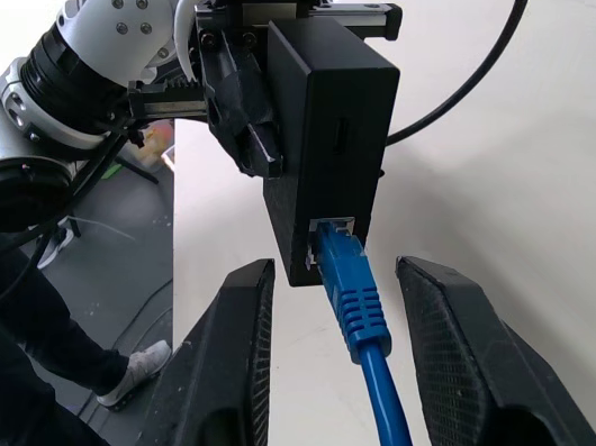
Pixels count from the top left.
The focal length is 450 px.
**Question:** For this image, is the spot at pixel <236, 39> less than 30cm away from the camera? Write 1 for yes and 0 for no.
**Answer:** 1

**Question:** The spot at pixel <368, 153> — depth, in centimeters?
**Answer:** Around 10.2cm.

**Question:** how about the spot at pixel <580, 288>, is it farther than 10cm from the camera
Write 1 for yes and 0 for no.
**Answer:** 1

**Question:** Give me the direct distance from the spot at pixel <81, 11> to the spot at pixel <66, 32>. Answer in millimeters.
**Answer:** Just about 14mm.

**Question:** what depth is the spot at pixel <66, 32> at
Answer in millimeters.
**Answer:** 212mm, roughly.

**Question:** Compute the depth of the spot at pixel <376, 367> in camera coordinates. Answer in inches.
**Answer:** Approximately 3.2in.

